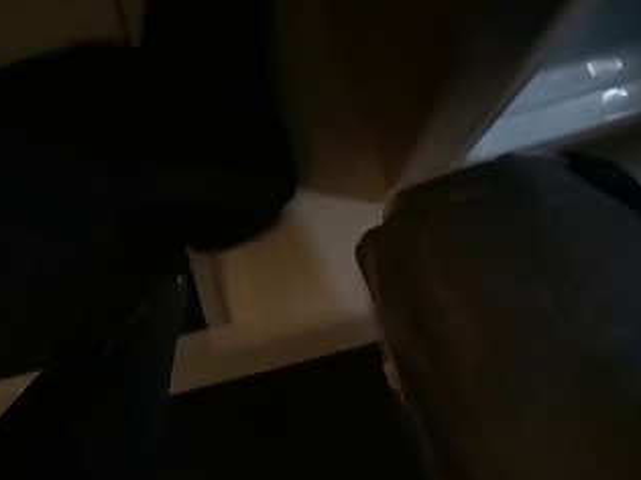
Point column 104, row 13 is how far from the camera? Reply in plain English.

It's about 0.484m away.

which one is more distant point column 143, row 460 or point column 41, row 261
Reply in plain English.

point column 41, row 261

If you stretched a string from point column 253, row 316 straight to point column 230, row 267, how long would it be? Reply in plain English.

Somewhere around 0.030m.

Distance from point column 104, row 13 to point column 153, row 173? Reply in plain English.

Best guess: 0.103m.

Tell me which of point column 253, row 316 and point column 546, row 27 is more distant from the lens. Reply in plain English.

Point column 253, row 316 lies farther out.

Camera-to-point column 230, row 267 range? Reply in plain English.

Maybe 0.459m.

